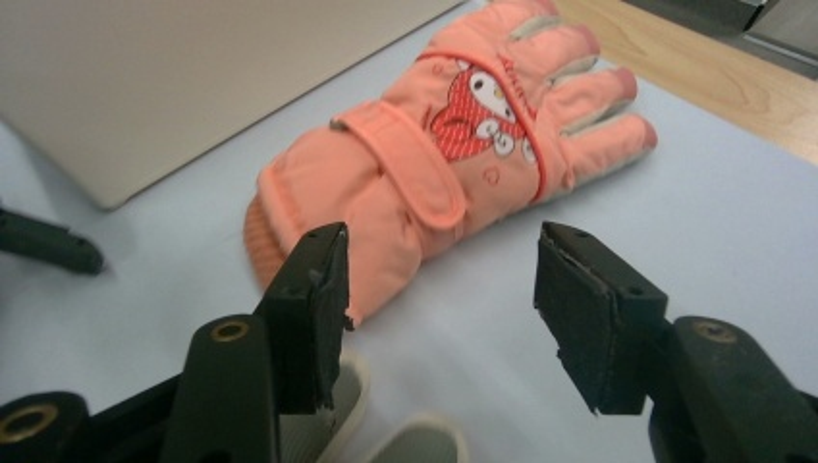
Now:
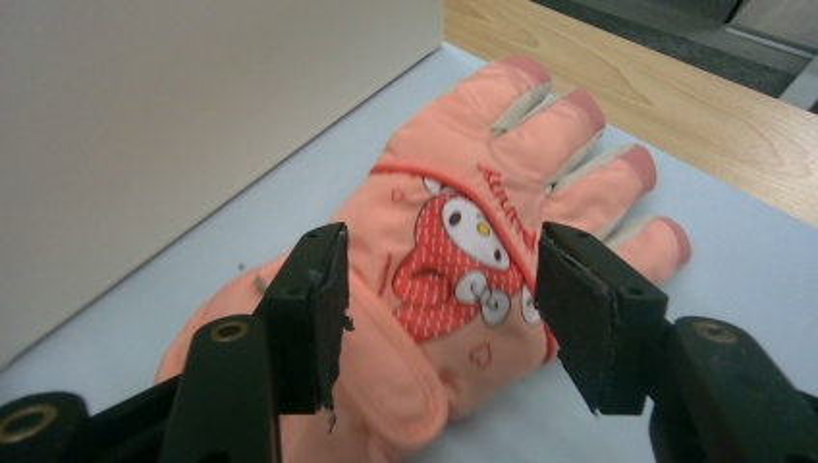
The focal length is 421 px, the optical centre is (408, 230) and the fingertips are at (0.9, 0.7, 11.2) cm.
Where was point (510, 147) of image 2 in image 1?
[522, 49]
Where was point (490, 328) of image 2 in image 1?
[499, 158]
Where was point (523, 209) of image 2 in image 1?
[529, 91]
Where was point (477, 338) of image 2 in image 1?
[489, 163]
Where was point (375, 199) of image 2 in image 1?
[420, 72]
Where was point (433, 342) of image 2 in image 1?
[458, 162]
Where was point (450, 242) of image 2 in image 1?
[474, 100]
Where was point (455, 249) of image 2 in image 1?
[477, 104]
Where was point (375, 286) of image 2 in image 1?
[419, 123]
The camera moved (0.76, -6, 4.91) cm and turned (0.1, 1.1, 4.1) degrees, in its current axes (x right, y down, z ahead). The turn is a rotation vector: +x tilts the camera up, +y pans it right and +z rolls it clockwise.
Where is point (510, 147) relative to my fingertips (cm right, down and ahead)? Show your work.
Match in image 1: (522, 49)
Lens distortion: small
Corrected for the turn = (522, 49) rotated by (-0.1, -1.1, -4.1) degrees = (500, 43)
Shift in y = 43 − 147 = -104 px
Pixels from centre = 43 − 230 = -187 px
Depth = (focal length × move down − pixels from centre × move ahead) ÷ shift = (421 × (-6) − (-187) × 4.91) ÷ (-104) = (-2526 − (-918.17)) ÷ (-104) = -1607.83 ÷ (-104) = 15.5 cm
Right of the camera = (x − centre x) × depth ÷ focal length = (510 − 408) × 15.5 ÷ 421 = 3.8 cm
Down from the camera = (y − centre y) × depth ÷ focal length = (147 − 230) × 15.5 ÷ 421 = -3.1 cm
From the fingertips = (right, down, depth) − fingertips = (3.8, -3.1, 15.5) − (0.9, 0.7, 11.2) = (2.9, -3.8, 4.3) cm
Between the fingers? no
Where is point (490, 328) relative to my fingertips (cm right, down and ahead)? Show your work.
Match in image 1: (499, 158)
Lens distortion: small
Corrected for the turn = (499, 158) rotated by (-0.1, -1.1, -4.1) degrees = (485, 153)
Shift in y = 153 − 328 = -175 px
Pixels from centre = 153 − 230 = -77 px
Depth = (focal length × move down − pixels from centre × move ahead) ÷ shift = (421 × (-6) − (-77) × 4.91) ÷ (-175) = (-2526 − (-378.07)) ÷ (-175) = -2147.93 ÷ (-175) = 12.3 cm
Right of the camera = (x − centre x) × depth ÷ focal length = (490 − 408) × 12.3 ÷ 421 = 2.4 cm
Down from the camera = (y − centre y) × depth ÷ focal length = (328 − 230) × 12.3 ÷ 421 = 2.9 cm
From the fingertips = (right, down, depth) − fingertips = (2.4, 2.9, 12.3) − (0.9, 0.7, 11.2) = (1.5, 2.2, 1.1) cm
Between the fingers? no
